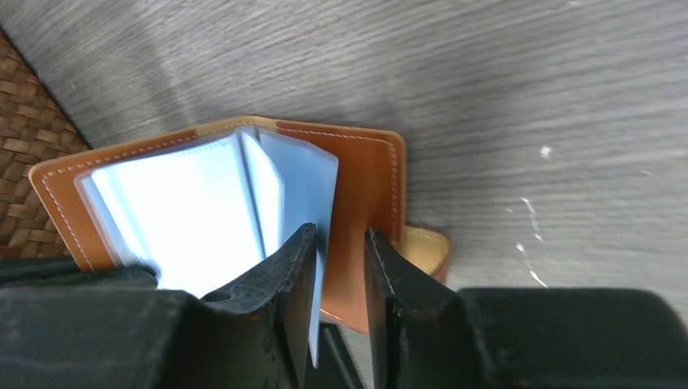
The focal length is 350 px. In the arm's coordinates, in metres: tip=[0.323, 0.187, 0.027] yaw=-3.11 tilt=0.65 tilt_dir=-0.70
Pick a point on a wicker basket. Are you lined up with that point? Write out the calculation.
Wicker basket: pixel (39, 137)
Where the gripper would land, going straight down: (338, 235)
Error right in the image: about -0.217 m
Error up in the image: about 0.014 m
Image right, in the arm's axes = (cos(yaw), sin(yaw)) = (cos(-3.11), sin(-3.11)) = (-1.000, -0.032)
Image up, in the arm's axes = (-sin(yaw), cos(yaw)) = (0.032, -1.000)
Move = error right * image right + error up * image up = -0.217 * (-1.000, -0.032) + 0.014 * (0.032, -1.000) = (0.217, -0.007) m
Goal = tip + move = (0.323, 0.187) + (0.217, -0.007) = (0.540, 0.180) m
Length of the move = sqrt(0.217^2 + (-0.007)^2) = 0.217 m
Lined up (within 0.02 m)? 0.217 >= 0.02, so no
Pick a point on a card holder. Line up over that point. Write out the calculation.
Card holder: pixel (368, 150)
Where the gripper would land, going straight down: (338, 235)
Error right in the image: about 0.011 m
Error up in the image: about 0.039 m
Image right, in the arm's axes = (cos(yaw), sin(yaw)) = (cos(-3.11), sin(-3.11)) = (-1.000, -0.032)
Image up, in the arm's axes = (-sin(yaw), cos(yaw)) = (0.032, -1.000)
Move = error right * image right + error up * image up = 0.011 * (-1.000, -0.032) + 0.039 * (0.032, -1.000) = (-0.010, -0.039) m
Goal = tip + move = (0.323, 0.187) + (-0.010, -0.039) = (0.313, 0.148) m
Length of the move = sqrt((-0.010)^2 + (-0.039)^2) = 0.040 m
Already lined up (within 0.02 m)? 0.040 >= 0.02, so no
